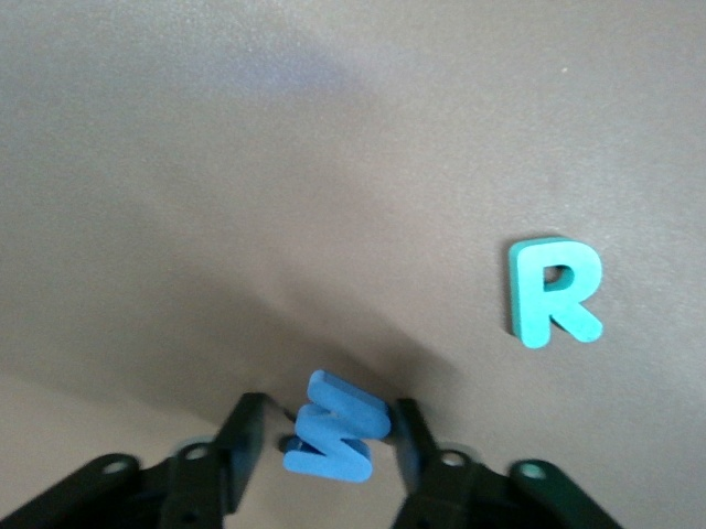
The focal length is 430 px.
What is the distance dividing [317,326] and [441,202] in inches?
2.26

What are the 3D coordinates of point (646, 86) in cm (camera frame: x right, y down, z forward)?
(8.3, -5.2, 12.1)

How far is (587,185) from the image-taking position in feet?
0.422

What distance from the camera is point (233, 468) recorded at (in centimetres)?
12.3

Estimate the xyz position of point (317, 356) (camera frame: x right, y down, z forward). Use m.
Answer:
(-0.013, 0.030, 0.147)

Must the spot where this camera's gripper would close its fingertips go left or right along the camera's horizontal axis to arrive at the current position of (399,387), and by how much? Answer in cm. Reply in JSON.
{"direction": "right", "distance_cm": 2.5}

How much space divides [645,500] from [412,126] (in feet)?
0.520

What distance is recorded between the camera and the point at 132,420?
15.6 cm

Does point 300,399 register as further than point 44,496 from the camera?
Yes

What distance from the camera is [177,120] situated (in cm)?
12.9

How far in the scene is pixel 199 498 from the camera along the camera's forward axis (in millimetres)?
90

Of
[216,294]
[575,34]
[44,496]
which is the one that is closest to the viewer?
[44,496]

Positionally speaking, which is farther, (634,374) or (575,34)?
(634,374)

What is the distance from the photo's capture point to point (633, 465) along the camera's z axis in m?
0.152

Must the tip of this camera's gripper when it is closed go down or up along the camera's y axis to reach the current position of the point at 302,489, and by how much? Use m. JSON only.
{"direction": "down", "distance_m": 0.021}

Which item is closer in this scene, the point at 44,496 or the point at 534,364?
the point at 44,496

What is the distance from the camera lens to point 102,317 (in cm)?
14.6

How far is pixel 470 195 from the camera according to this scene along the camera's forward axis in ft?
0.429

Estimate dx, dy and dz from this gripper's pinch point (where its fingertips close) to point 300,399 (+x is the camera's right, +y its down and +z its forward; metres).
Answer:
(-0.009, -0.016, -0.013)

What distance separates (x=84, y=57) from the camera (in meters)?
0.125

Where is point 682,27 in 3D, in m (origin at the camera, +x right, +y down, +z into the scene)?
(0.089, -0.067, 0.117)

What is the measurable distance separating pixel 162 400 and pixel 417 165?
0.121 metres

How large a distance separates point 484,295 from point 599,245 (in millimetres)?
39

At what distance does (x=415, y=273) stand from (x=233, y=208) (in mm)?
61

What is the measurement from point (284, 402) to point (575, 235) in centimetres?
11.2

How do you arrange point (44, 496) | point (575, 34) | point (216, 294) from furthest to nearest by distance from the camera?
point (216, 294)
point (575, 34)
point (44, 496)

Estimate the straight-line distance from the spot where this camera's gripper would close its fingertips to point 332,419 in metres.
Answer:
0.025
